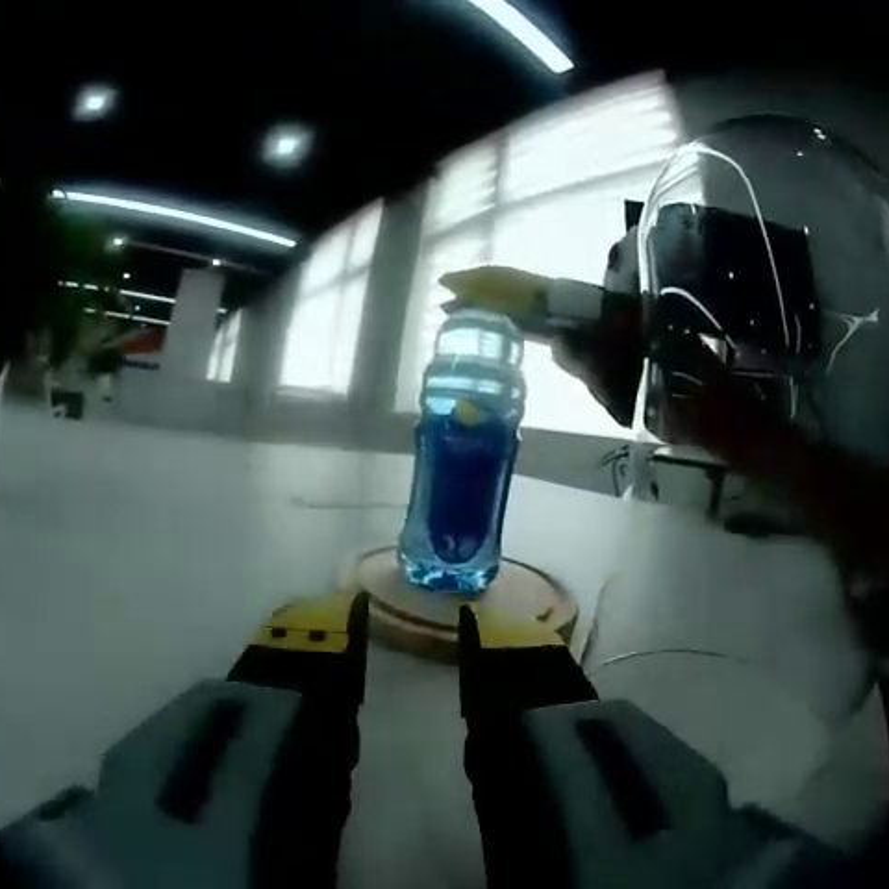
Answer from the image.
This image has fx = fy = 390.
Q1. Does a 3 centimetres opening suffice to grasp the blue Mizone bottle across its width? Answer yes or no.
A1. No.

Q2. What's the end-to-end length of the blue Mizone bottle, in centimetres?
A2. 18 centimetres.

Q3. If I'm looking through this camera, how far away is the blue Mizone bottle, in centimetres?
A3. 23 centimetres.

